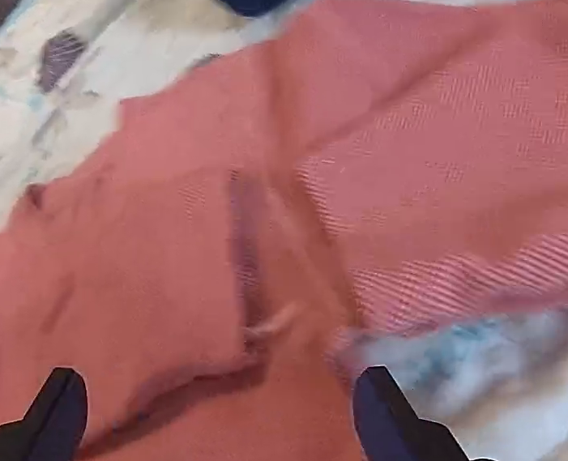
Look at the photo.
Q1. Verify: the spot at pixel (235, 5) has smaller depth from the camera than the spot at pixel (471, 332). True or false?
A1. false

